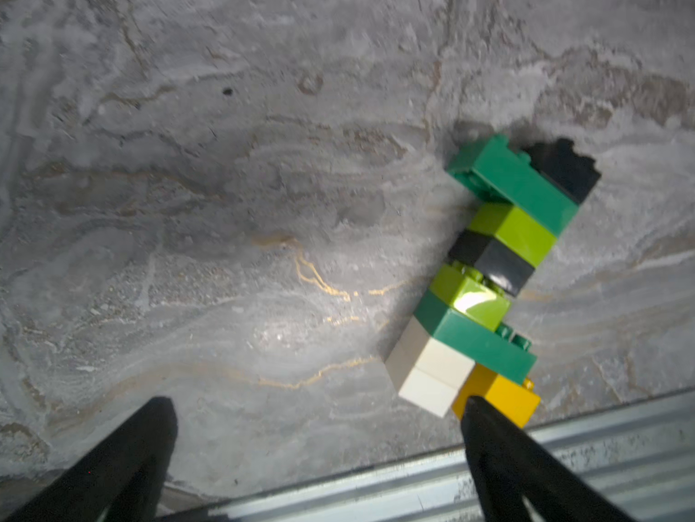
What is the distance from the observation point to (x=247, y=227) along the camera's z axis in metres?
0.187

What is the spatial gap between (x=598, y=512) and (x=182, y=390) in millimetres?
215

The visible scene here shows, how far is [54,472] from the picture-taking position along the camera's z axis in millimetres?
203

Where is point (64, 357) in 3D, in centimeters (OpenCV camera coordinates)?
(-18.5, 6.0, 18.8)

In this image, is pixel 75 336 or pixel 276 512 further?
pixel 276 512

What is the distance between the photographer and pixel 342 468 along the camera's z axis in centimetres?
23.2

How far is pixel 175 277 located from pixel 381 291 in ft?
0.437

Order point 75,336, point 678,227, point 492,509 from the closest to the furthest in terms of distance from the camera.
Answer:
point 492,509 → point 75,336 → point 678,227

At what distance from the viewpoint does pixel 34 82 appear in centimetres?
15.4

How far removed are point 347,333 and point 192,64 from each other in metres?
0.181

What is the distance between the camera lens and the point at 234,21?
6.39 inches

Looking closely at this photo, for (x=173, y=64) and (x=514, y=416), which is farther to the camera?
(x=514, y=416)

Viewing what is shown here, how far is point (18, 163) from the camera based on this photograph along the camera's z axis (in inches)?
6.33

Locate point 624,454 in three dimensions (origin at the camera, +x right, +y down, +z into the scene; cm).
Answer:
(20.6, 13.5, 26.1)

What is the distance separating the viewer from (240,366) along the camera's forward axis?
0.205m

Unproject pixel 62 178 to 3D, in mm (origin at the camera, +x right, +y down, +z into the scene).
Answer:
(-171, -46, 166)

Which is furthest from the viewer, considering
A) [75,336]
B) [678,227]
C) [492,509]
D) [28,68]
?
[678,227]

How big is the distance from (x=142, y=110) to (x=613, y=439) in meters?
0.388

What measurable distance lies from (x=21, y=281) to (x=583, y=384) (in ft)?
1.262

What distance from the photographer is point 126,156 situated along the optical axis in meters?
0.169

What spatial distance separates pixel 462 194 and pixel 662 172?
13.2 cm

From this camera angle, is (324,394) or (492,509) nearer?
(492,509)

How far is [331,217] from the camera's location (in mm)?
193
